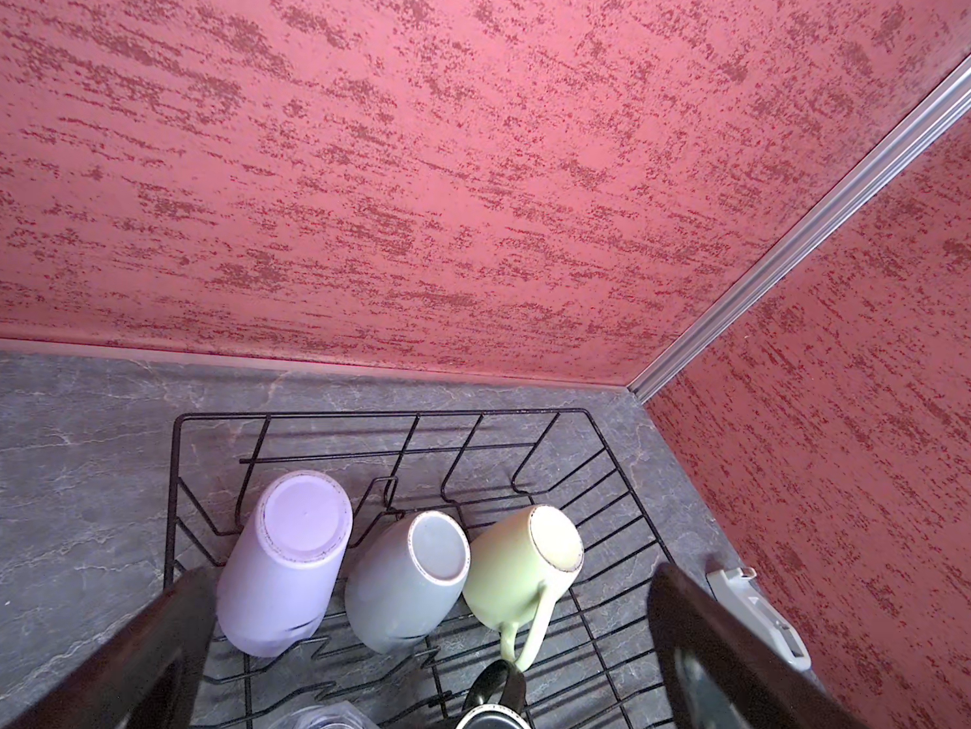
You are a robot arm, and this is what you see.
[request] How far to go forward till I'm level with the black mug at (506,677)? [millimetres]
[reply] Roughly 122 millimetres.
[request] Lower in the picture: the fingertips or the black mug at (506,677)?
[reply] The black mug at (506,677).
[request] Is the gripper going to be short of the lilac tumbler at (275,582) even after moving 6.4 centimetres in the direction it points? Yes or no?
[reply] Yes.
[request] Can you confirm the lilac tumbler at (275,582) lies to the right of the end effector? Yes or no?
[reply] No.
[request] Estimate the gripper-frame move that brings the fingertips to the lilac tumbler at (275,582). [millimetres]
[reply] 92 millimetres to the left; 152 millimetres down; 110 millimetres forward.
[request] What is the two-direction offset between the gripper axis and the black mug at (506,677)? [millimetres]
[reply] 57 millimetres to the right; 269 millimetres down.
